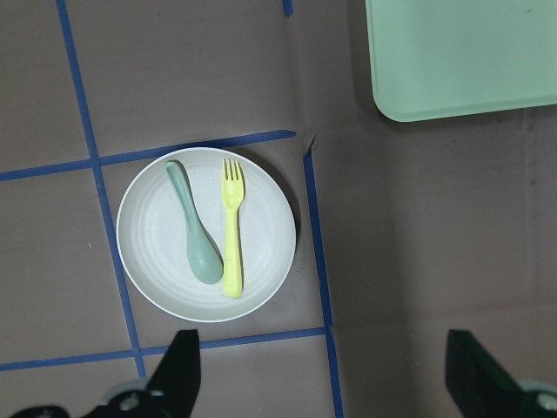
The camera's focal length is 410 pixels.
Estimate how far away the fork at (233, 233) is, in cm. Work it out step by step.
Physical size ≈ 16.4 cm
Edge pixels: (233, 160), (233, 297)
Size in pixels = 297 - 160 = 137 px
Distance = focal length * physical size / size in pixels = 410 * 16.4 / 137 = 49.1 cm
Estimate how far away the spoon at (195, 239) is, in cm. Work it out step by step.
Physical size ≈ 15.4 cm
Edge pixels: (166, 164), (213, 283)
Size in pixels = sqrt((213 - 166)^2 + (283 - 164)^2) = 128 px
Distance = focal length * physical size / size in pixels = 410 * 15.4 / 128 = 49.3 cm
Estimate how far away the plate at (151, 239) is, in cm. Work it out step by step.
Physical size ≈ 20.5 cm
Edge pixels: (117, 235), (295, 235)
Size in pixels = 295 - 117 = 178 px
Distance = focal length * physical size / size in pixels = 410 * 20.5 / 178 = 47.2 cm
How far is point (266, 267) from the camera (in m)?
0.492
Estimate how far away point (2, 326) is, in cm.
52.4
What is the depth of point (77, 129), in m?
0.472
